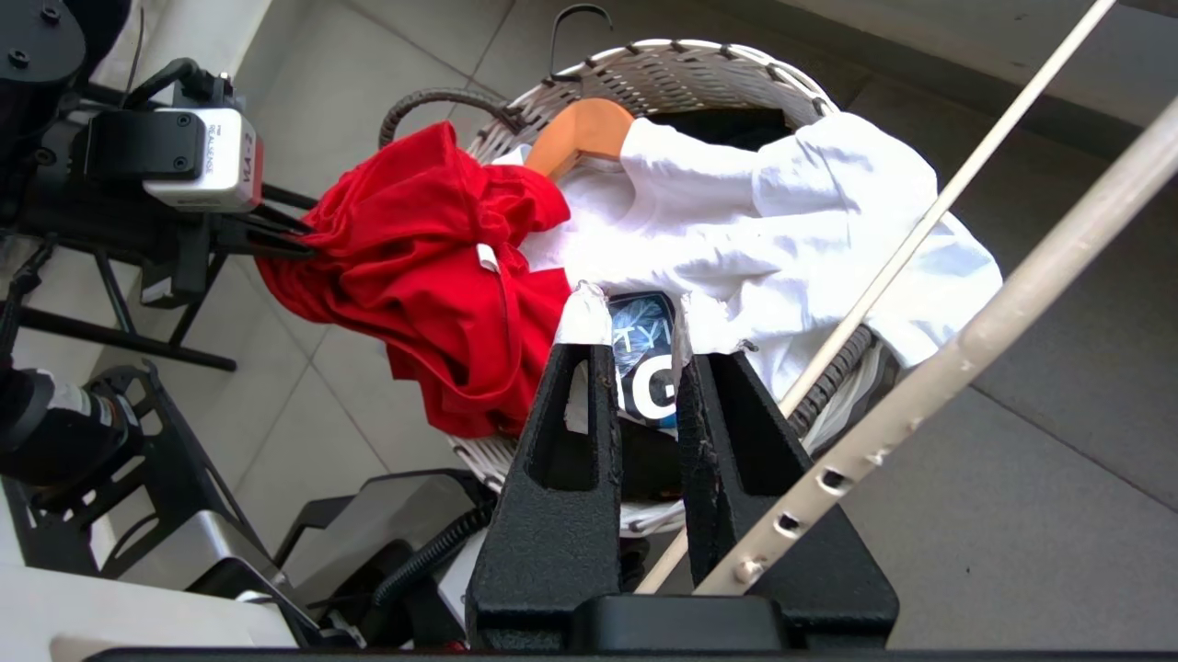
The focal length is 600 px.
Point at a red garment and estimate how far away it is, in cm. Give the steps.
Pixel: (394, 281)
Edges: (387, 346), (529, 171)
Span in pixels = sqrt((529 - 387)^2 + (346 - 171)^2) = 225 px
Actual span ≈ 15.8 cm
Distance = focal length * actual span / span in pixels = 600 * 15.8 / 225 = 42.1 cm
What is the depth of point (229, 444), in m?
1.256
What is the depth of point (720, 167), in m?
0.358
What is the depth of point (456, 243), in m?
0.385
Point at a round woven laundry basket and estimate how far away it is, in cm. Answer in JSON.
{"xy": [660, 74], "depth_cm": 43.9}
